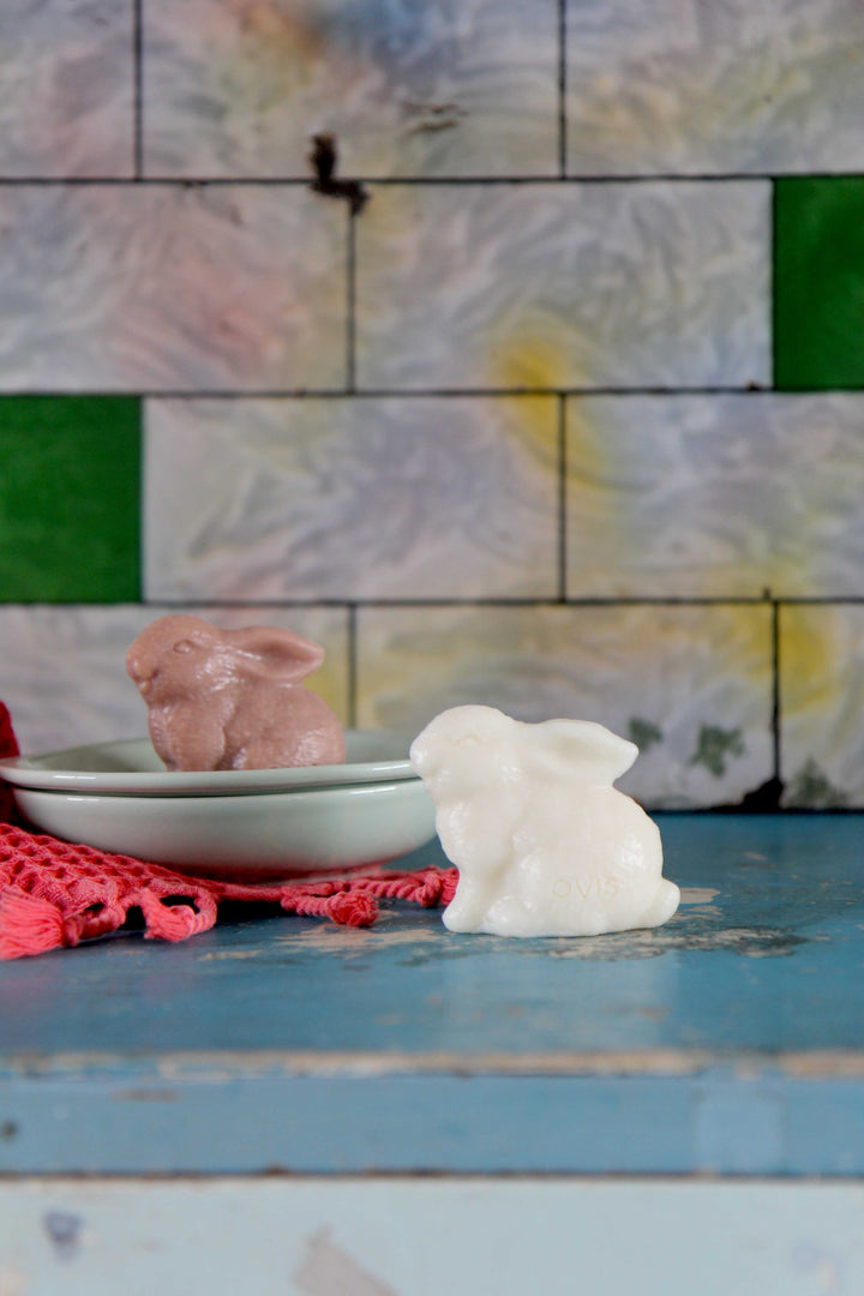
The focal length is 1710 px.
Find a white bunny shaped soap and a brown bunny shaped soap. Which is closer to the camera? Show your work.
White bunny shaped soap: at (540, 826), depth ~ 45.4 cm
Brown bunny shaped soap: at (232, 697), depth ~ 51.4 cm
Comparison: 45.4 < 51.4
Answer: white bunny shaped soap
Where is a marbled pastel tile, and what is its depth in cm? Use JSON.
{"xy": [349, 498], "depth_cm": 68.5}
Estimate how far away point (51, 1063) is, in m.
0.39
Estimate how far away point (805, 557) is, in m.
0.69
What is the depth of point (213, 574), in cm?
68.9
